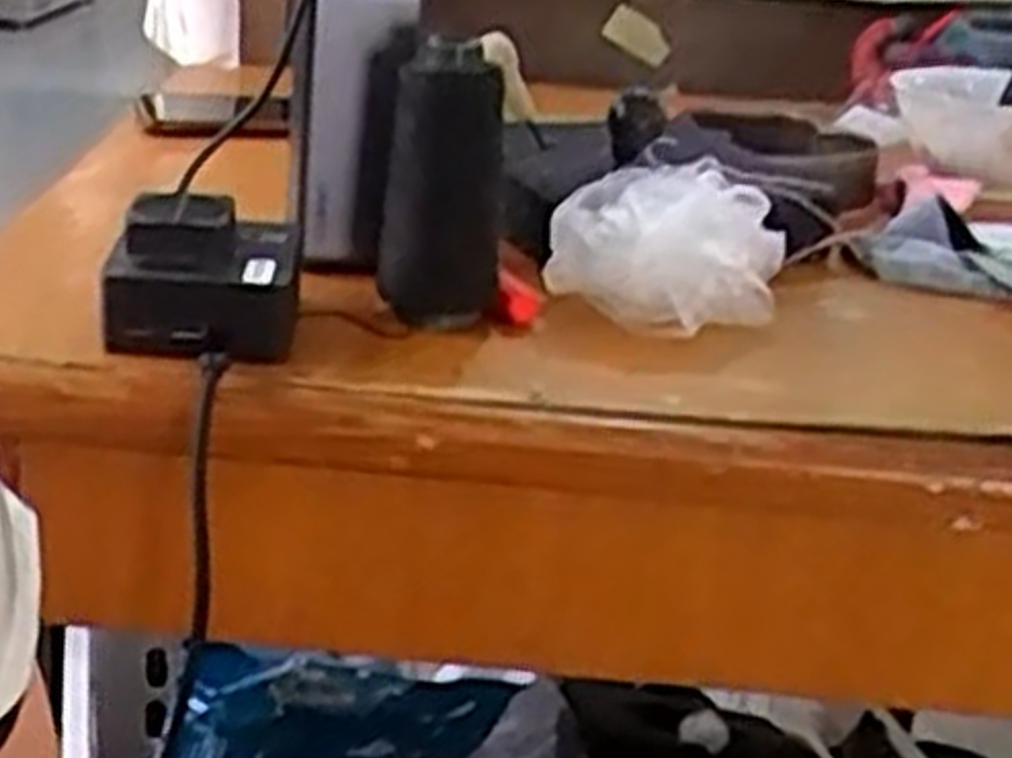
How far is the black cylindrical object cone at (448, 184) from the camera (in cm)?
62.7
